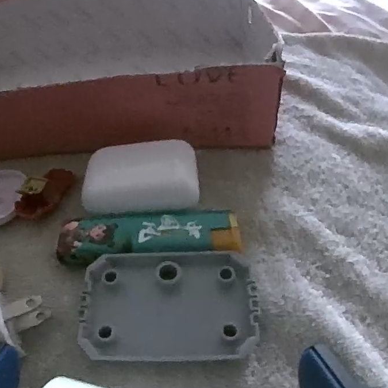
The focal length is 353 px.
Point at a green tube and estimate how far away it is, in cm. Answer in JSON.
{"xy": [149, 240], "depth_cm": 14.4}
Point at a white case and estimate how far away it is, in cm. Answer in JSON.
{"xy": [140, 176], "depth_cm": 15.6}
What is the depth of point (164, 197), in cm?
15.3
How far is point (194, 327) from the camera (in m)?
0.125
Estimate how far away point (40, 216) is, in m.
0.170
